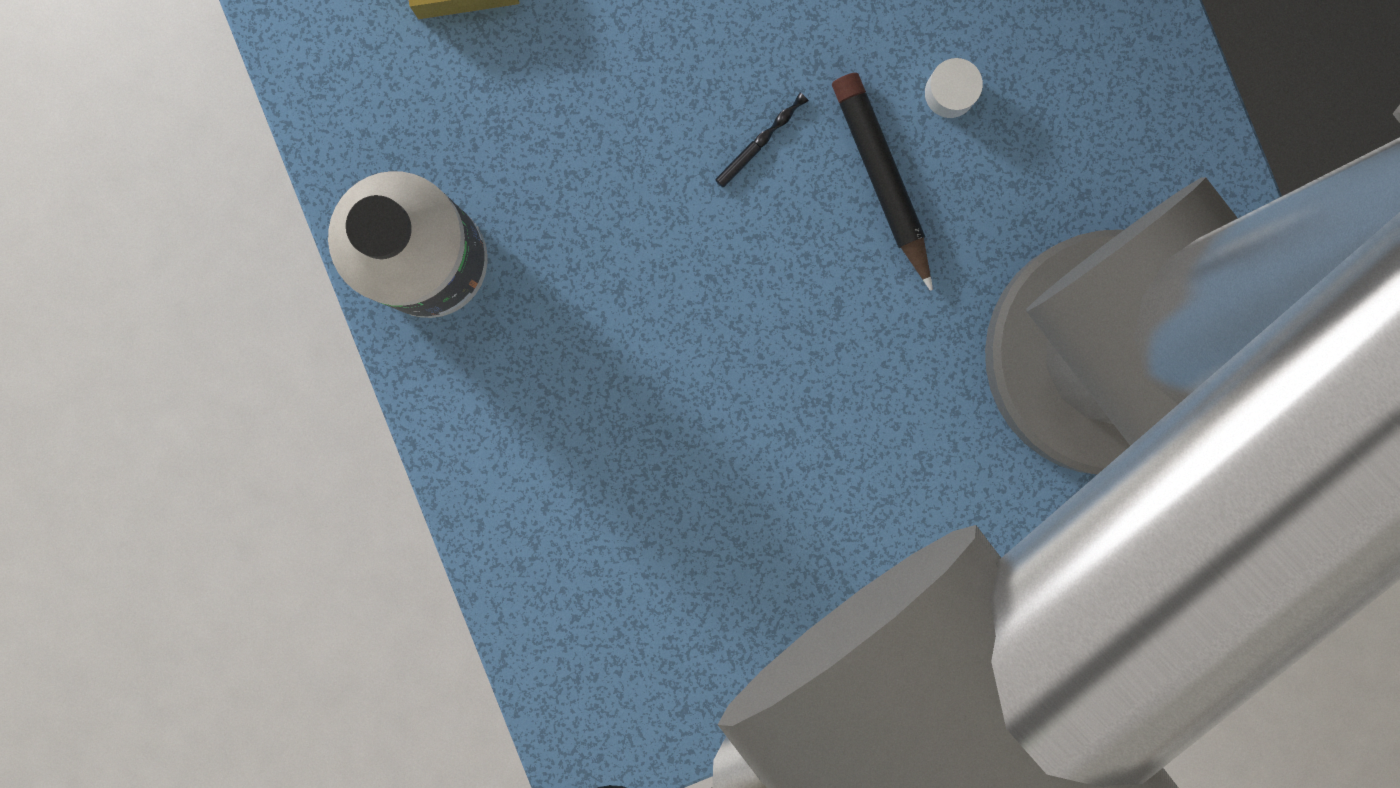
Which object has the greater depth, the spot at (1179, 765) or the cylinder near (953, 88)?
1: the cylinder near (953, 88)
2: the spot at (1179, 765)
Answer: 2
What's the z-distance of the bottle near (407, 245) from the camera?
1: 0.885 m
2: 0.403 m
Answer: 1
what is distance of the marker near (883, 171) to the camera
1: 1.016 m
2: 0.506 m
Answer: 1
